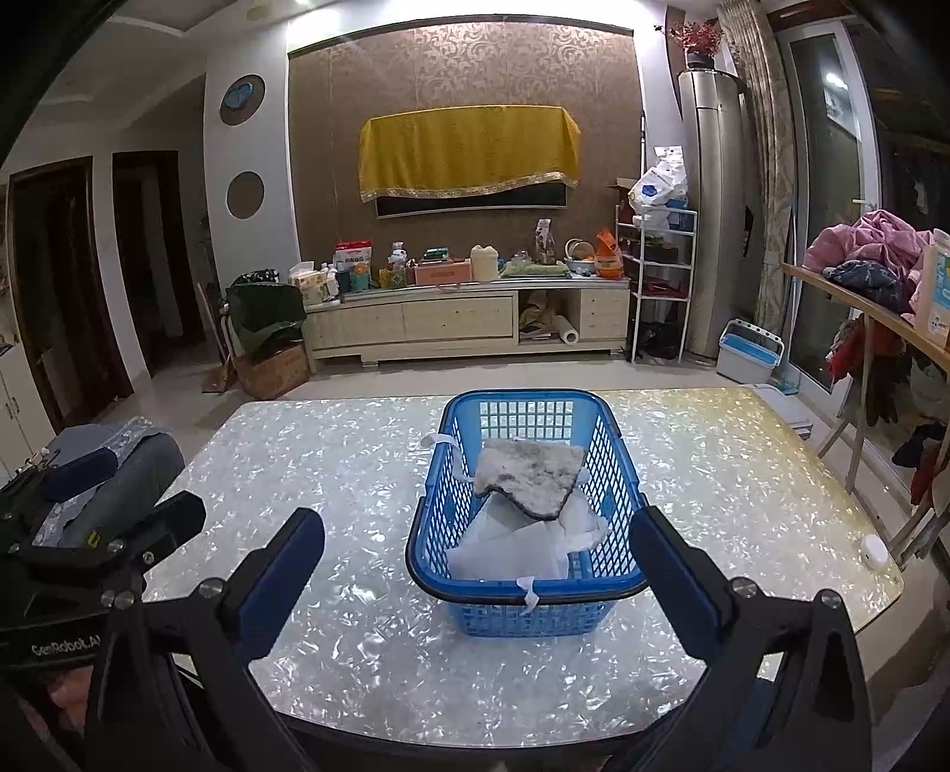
depth to the blue basket (inches): 11.2
the mottled grey cloth at <535, 475> width across (inches): 3.5
the mottled grey cloth at <535, 475> depth (from camera) (inches): 12.2
true distance the mottled grey cloth at <535, 475> to the blue basket at <440, 532> (inches): 3.7
